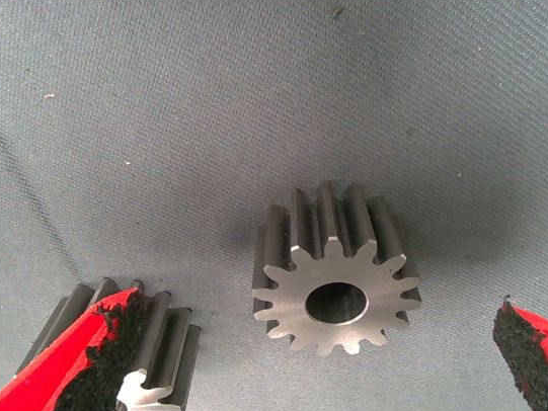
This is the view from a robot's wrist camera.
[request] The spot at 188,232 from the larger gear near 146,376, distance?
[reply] 4.3 cm.
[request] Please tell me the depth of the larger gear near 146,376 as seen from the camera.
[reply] 11.2 cm.
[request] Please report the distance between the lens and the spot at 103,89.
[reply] 9.4 cm.
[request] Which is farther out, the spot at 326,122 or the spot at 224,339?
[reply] The spot at 224,339.
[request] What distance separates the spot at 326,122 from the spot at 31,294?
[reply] 11.2 cm.
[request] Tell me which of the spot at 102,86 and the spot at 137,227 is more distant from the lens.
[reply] The spot at 137,227.
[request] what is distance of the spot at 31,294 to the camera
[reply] 13.3 cm.
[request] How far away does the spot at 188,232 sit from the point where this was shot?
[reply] 11.8 cm.
